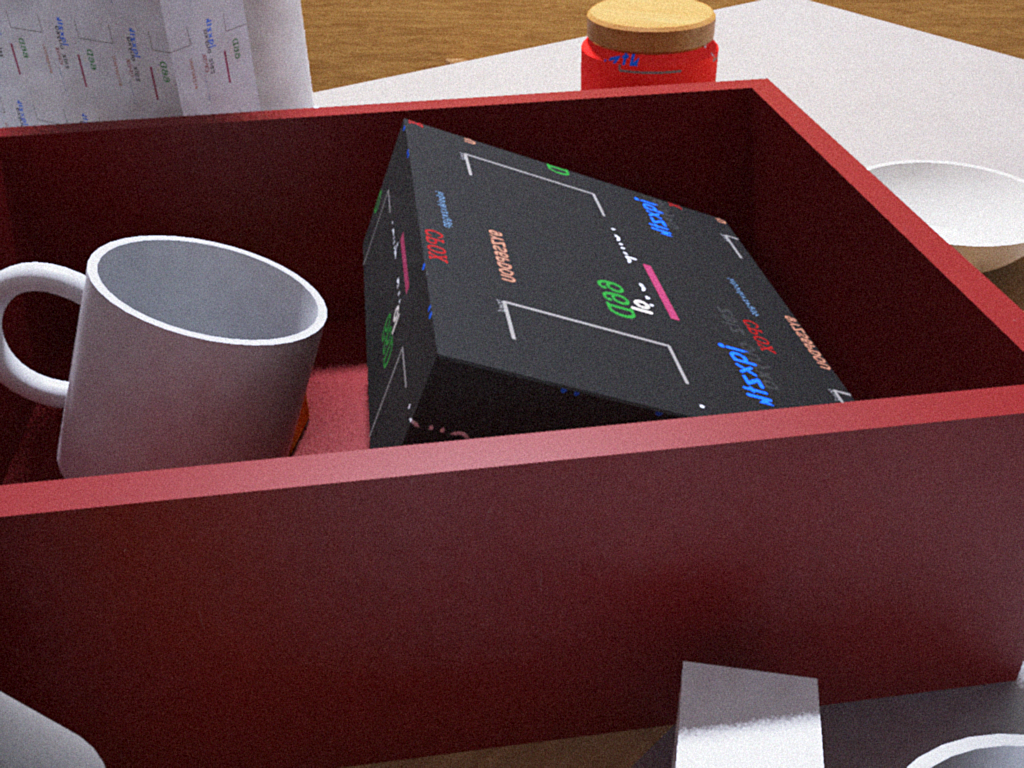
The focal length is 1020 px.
Between point <78, 737> and point <510, 730>, the more distant from the lens is point <510, 730>.
The range from the camera to point <302, 600> is 0.293 m.
The mug at <165, 371> sits 0.337 m from the camera.
Measured from the camera, the farther of point <362, 404> and point <770, 483> is point <362, 404>.
